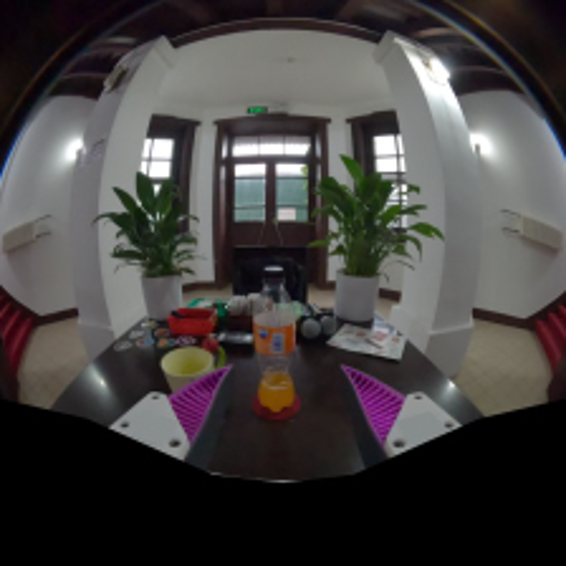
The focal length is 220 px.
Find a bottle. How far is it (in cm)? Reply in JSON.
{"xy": [274, 317], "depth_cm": 29.1}
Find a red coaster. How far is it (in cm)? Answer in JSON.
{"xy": [286, 413], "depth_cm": 32.9}
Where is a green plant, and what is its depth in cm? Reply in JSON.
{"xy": [367, 233], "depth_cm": 70.4}
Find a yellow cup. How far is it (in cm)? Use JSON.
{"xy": [180, 367], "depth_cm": 35.4}
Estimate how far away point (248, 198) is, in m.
3.57
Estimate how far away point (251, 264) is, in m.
1.17
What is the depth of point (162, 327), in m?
0.64
